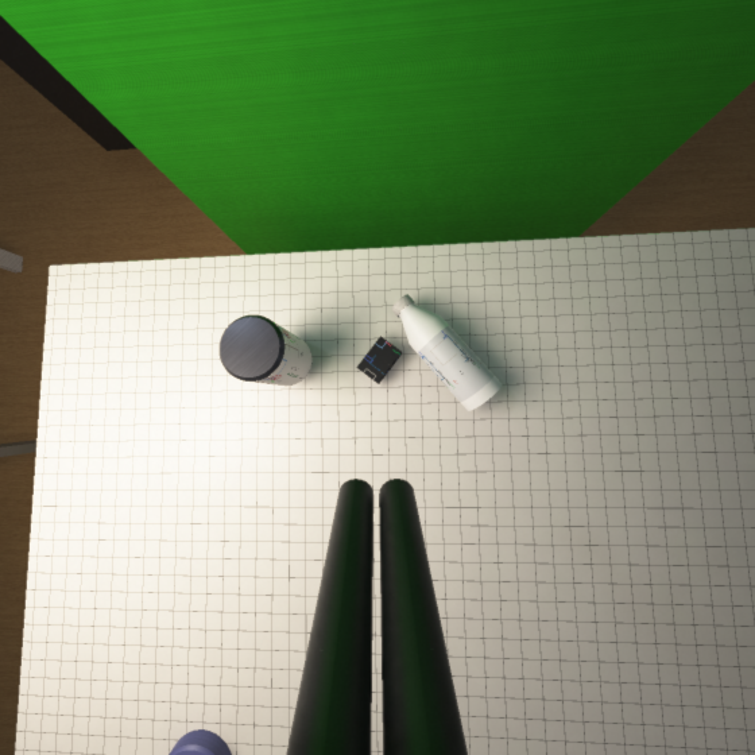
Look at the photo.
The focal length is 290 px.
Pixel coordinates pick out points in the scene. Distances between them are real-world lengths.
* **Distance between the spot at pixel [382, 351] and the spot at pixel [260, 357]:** 15 centimeters
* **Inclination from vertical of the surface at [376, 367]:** 89°
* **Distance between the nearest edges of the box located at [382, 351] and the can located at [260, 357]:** 7 centimeters
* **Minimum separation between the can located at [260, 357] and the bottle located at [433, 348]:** 13 centimeters
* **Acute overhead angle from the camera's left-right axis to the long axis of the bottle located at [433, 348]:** 50°
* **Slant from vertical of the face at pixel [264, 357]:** 90°
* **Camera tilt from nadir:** 6°
